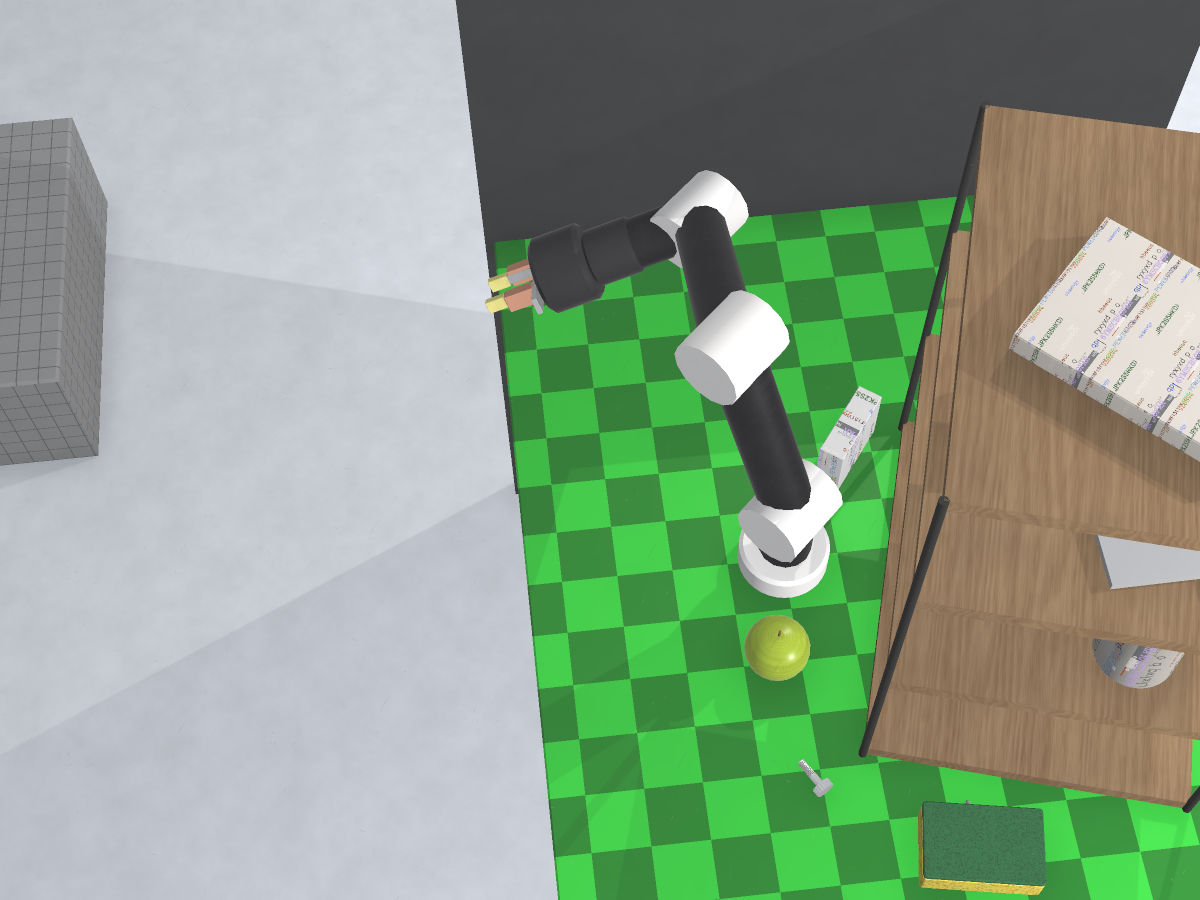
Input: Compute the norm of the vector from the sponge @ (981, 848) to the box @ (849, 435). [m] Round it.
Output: 0.4 m
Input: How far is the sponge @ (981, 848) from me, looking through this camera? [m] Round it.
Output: 1.7 m
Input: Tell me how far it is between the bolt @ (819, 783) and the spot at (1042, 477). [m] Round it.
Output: 0.5 m
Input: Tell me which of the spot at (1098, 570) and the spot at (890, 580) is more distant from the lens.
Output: the spot at (890, 580)
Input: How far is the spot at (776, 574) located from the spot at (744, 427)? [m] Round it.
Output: 0.2 m
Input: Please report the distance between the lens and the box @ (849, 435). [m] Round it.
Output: 1.8 m
